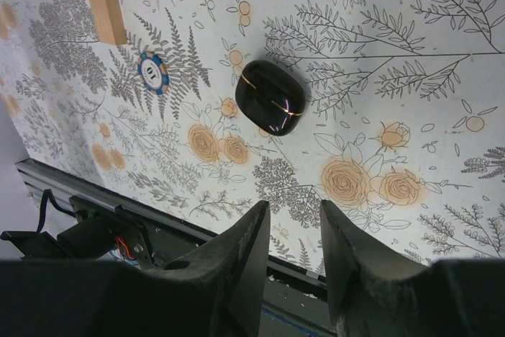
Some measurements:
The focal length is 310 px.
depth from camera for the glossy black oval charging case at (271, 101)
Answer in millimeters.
214 mm
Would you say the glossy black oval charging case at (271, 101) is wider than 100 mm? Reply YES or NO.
NO
